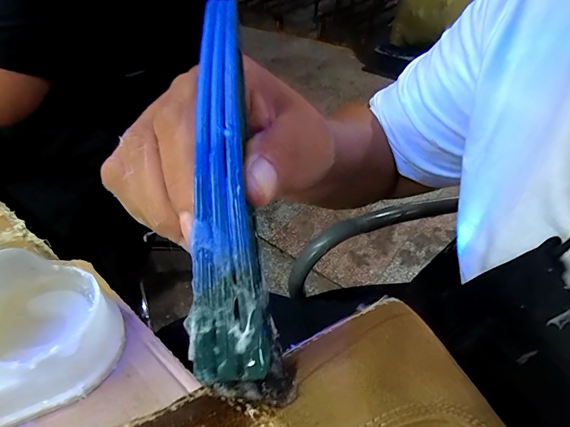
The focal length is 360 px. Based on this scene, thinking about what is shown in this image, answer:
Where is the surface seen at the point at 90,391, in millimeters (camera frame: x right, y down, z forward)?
(-146, 133, 261)

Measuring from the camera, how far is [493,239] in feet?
0.782

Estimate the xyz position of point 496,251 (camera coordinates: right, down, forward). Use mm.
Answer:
(135, 24, 236)

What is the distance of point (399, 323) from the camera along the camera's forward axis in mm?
151

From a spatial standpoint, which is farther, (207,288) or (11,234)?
(11,234)

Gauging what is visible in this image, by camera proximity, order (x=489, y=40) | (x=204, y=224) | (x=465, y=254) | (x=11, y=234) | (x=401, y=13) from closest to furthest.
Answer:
(x=204, y=224) < (x=489, y=40) < (x=465, y=254) < (x=11, y=234) < (x=401, y=13)

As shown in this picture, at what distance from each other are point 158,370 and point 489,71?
0.315 m

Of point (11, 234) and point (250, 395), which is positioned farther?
point (11, 234)

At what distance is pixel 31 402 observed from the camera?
0.242 metres

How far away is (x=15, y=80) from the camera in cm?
43.6

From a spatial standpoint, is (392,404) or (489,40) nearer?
(392,404)

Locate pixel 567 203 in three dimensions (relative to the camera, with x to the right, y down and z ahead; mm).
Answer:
(147, -5, 195)

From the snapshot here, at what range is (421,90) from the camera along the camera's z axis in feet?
0.948

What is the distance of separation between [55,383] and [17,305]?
0.070 m

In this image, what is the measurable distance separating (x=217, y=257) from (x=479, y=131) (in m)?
0.218

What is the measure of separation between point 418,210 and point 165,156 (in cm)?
43.8

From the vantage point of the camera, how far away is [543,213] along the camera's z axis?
20.5 centimetres

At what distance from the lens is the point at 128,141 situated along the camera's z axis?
12.3 cm

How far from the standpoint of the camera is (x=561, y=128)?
196 mm

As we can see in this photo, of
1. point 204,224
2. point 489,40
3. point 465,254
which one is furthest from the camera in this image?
point 465,254

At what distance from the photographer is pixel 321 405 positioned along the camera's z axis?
117 mm

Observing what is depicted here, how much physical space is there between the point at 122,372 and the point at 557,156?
12.69 inches

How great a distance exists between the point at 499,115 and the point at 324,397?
209mm
